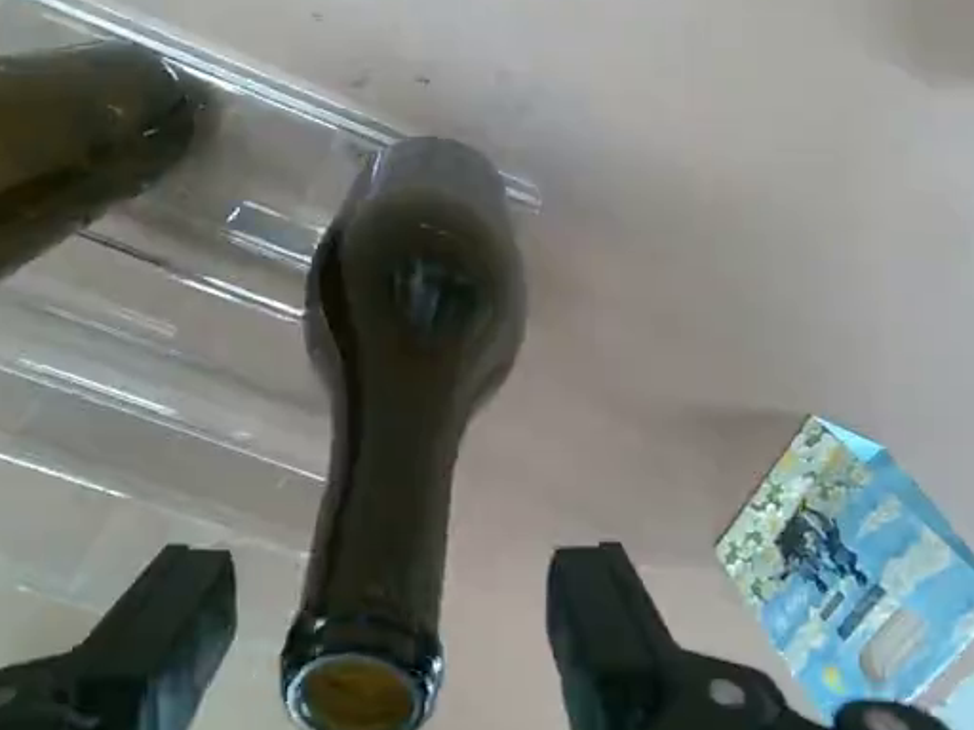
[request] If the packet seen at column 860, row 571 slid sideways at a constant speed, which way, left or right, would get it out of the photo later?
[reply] Left.
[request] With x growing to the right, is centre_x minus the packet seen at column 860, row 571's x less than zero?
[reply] Yes.
